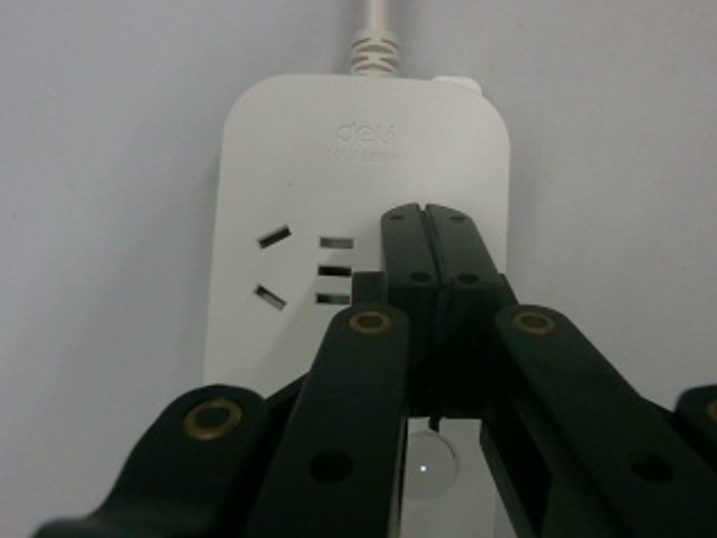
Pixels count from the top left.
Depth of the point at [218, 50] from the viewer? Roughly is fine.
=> Approx. 0.15 meters
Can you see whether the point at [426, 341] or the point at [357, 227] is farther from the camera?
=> The point at [357, 227]
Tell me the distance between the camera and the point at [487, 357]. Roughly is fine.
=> Approx. 0.08 meters
